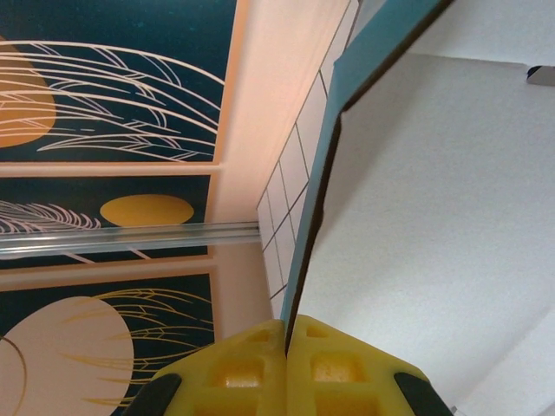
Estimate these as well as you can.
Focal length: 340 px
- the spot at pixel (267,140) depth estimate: 53.7 cm
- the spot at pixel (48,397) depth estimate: 62.3 cm
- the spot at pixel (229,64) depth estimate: 39.0 cm
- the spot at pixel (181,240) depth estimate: 77.9 cm
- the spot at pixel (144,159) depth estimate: 53.2 cm
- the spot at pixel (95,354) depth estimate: 66.7 cm
